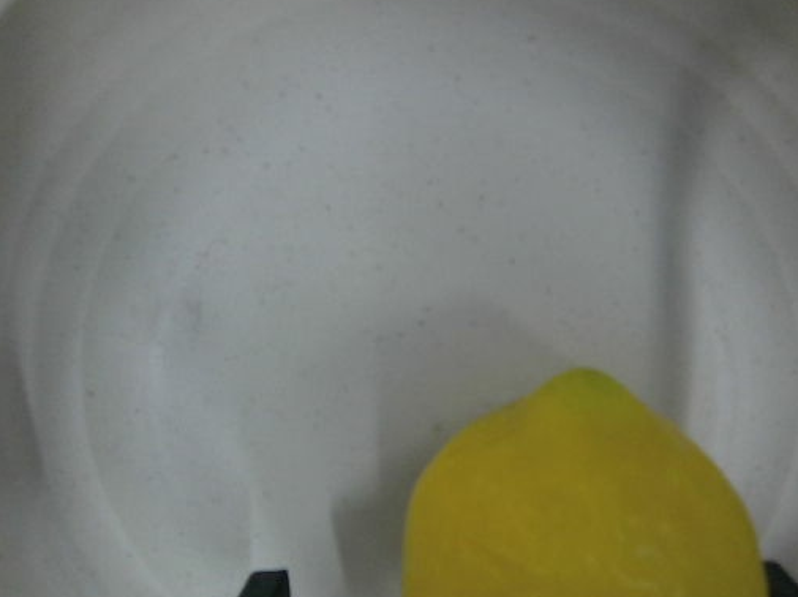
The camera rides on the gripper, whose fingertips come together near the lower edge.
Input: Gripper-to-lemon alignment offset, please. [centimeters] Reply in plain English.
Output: Slide 0.5 centimeters right and 3.3 centimeters up.
